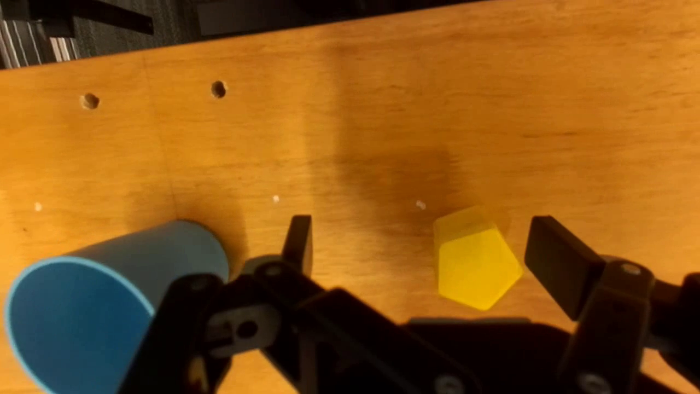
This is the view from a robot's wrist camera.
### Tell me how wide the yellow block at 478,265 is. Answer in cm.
roughly 3.2 centimetres

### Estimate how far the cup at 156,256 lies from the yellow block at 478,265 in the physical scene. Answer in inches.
roughly 5.7 inches

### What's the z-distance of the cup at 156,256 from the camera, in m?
roughly 0.186 metres

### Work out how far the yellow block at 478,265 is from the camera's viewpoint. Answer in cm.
roughly 16.6 centimetres

